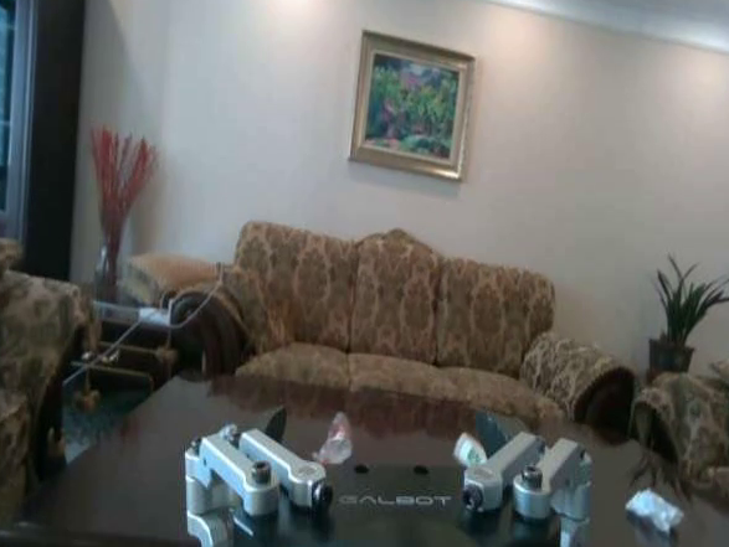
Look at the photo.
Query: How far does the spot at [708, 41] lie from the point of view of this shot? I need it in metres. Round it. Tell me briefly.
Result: The estimated depth of the spot at [708, 41] from the camera is 3.0m.
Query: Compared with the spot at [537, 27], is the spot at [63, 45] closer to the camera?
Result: yes
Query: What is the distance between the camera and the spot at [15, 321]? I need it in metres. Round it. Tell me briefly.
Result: The spot at [15, 321] lies at roughly 1.3m from the camera.
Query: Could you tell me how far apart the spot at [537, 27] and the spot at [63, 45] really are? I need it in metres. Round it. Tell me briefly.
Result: From the spot at [537, 27] to the spot at [63, 45] it is 3.1m.
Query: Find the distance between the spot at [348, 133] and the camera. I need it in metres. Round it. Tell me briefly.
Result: Relative to the camera, the spot at [348, 133] sits at a depth of 2.8m.
